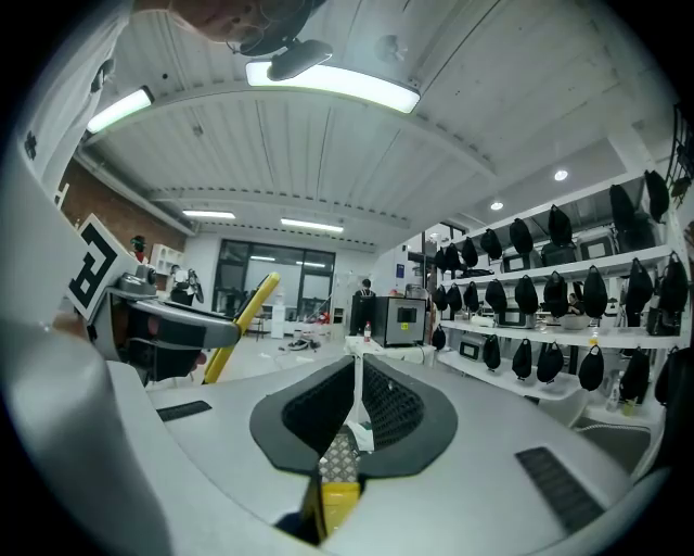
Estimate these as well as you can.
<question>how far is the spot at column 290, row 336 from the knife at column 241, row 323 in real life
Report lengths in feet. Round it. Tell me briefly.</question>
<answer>15 feet</answer>
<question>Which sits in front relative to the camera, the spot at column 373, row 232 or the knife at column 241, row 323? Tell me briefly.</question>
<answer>The knife at column 241, row 323 is closer to the camera.</answer>
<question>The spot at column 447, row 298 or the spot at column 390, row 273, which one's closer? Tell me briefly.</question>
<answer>I'd say the spot at column 447, row 298.</answer>
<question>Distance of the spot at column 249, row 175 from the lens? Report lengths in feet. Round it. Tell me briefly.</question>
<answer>About 7 feet from the camera.</answer>
